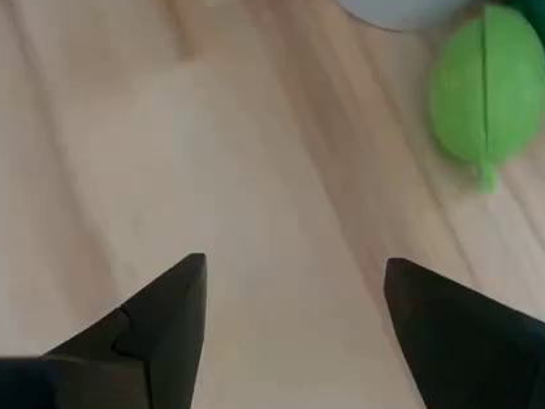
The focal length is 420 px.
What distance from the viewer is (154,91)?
218mm

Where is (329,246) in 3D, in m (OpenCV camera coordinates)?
(0.028, 0.021, 0.208)

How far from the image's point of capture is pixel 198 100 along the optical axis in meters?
0.22

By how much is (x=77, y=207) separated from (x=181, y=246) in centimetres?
5.5

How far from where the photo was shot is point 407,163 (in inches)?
8.67

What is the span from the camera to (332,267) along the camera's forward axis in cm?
20.6

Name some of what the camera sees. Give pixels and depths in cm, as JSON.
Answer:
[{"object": "green fruit", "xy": [488, 87], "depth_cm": 18.7}]

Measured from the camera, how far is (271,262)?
0.20 meters

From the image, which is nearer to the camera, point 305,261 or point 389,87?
point 305,261

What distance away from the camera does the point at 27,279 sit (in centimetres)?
19.3

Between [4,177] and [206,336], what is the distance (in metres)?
0.13

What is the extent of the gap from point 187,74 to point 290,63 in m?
0.06

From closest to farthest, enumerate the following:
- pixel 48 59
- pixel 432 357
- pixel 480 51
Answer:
pixel 432 357, pixel 480 51, pixel 48 59

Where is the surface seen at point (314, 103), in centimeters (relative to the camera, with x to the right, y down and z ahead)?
(2.2, -5.3, 22.3)

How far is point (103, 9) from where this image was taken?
0.23 m

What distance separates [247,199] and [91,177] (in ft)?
0.26

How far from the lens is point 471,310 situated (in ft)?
0.25
